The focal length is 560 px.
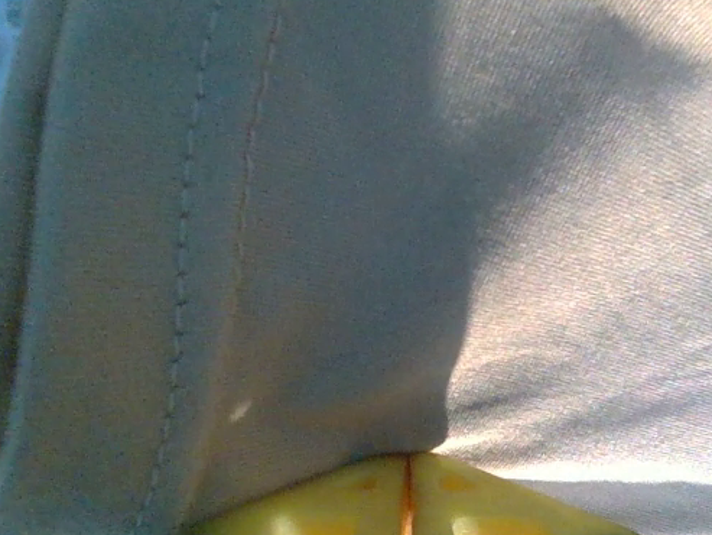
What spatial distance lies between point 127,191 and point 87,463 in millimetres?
35

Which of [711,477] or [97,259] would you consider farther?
[711,477]

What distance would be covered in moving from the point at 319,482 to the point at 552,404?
0.038 metres

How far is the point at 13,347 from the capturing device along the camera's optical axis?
0.232 ft

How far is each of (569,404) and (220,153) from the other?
0.064 m

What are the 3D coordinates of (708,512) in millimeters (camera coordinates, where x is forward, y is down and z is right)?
(100, 46, 67)

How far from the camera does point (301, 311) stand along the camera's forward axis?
0.076 m

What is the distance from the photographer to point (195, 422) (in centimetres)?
7.5

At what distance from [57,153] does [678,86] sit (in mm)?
75

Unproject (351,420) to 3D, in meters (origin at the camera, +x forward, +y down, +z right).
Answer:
(0.082, 0.022, -0.001)

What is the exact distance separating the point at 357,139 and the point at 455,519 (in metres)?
0.048

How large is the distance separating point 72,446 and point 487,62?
6.9cm

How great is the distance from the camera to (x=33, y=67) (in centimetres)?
6.3

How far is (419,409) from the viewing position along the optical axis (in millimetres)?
84

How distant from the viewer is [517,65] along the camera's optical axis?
67 mm

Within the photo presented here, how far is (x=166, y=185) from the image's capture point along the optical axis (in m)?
0.067

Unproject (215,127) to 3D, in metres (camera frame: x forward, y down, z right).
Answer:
(0.066, -0.016, -0.016)

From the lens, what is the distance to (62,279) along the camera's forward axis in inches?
2.64

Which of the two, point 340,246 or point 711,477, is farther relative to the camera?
point 711,477

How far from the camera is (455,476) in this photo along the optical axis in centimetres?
7.8
